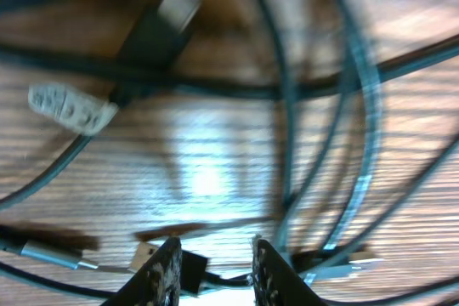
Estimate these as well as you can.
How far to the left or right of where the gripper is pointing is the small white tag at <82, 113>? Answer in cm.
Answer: 3.7 left
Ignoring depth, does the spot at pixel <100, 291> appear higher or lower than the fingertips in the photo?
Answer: lower
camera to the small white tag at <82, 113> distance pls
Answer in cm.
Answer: 7.6
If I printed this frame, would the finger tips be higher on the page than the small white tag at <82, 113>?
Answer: no
